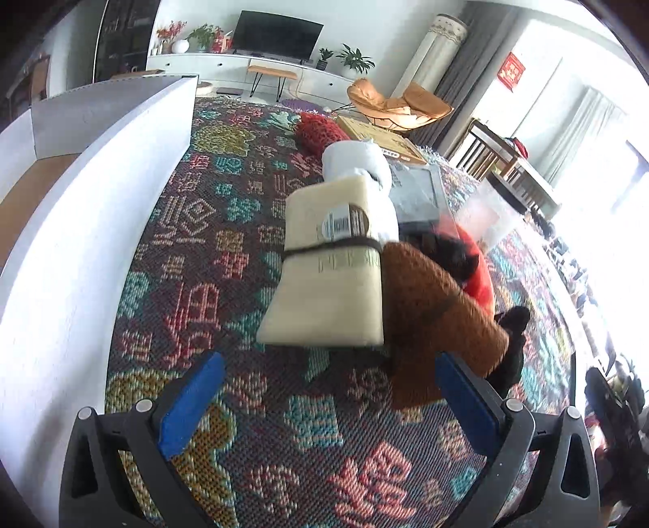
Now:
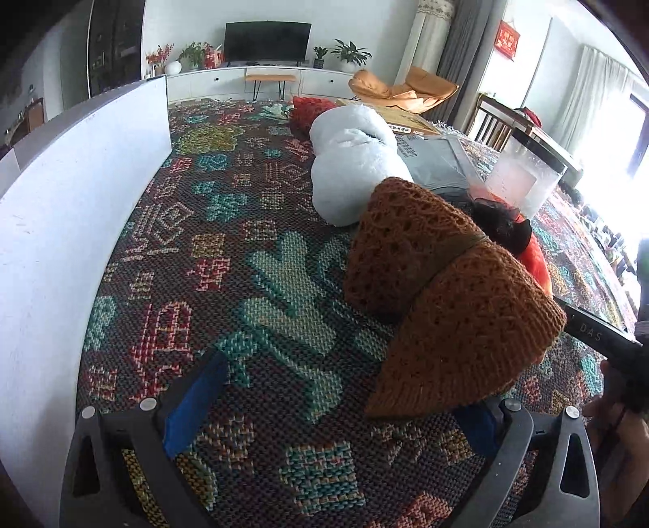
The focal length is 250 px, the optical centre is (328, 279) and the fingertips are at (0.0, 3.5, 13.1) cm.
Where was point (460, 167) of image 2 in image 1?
[435, 200]
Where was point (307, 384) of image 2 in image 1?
[305, 352]
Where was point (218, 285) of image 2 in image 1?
[240, 274]
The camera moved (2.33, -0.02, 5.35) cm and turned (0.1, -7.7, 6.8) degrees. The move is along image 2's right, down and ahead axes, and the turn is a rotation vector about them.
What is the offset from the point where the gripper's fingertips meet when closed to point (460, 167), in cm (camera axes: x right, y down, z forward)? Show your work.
Same point in image 1: (435, 200)
Lens distortion: too large to triangulate
Depth by eye ~ 23.8 cm
Right of the camera ~ 15.1 cm
Down from the camera ~ -12.9 cm
From the fingertips = (right, down, depth) - fingertips = (15.1, -12.9, 23.8) - (0.0, 3.5, 13.1) = (15.1, -16.4, 10.7) cm
Between the fingers? no
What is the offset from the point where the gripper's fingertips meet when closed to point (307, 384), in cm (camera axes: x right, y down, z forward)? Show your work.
Same point in image 1: (305, 352)
Lens distortion: small
Corrected for the turn = (305, 352) rotated by (-0.1, 7.7, -6.8) degrees = (347, 353)
Parallax in x = 347 - 307 = 40 px
Pixels from centre = 347 - 328 = 19 px
Depth = (focal length * move right - pixels from centre * move ahead) / parallax = (250 * 2.33 - 19 * 5.35) / 40 = (582.5 - 101.65) / 40 = 480.85 / 40 = 12.0 cm
Right of the camera ~ -1.1 cm
Down from the camera ~ 5.3 cm
From the fingertips = (right, down, depth) - fingertips = (-1.1, 5.3, 12.0) - (0.0, 3.5, 13.1) = (-1.1, 1.8, -1.1) cm
Between the fingers? maybe
